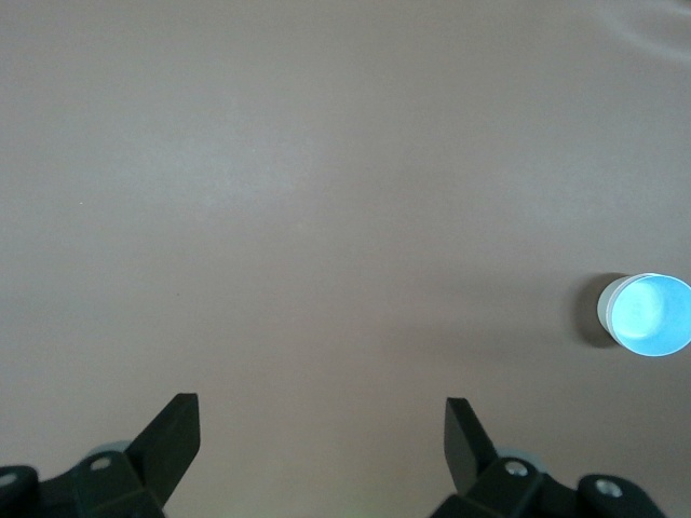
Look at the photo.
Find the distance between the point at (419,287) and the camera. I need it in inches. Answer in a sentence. The point at (419,287) is at a depth of 26.0 inches.
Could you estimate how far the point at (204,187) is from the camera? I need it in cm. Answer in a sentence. Measured from the camera, the point at (204,187) is 65.0 centimeters away.
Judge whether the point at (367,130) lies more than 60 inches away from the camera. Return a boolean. false
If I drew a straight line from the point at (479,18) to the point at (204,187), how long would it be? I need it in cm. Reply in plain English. Straight-line distance, the point at (479,18) to the point at (204,187): 48.6 centimeters.
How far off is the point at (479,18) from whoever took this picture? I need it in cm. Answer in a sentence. The camera is separated from the point at (479,18) by 61.6 centimeters.
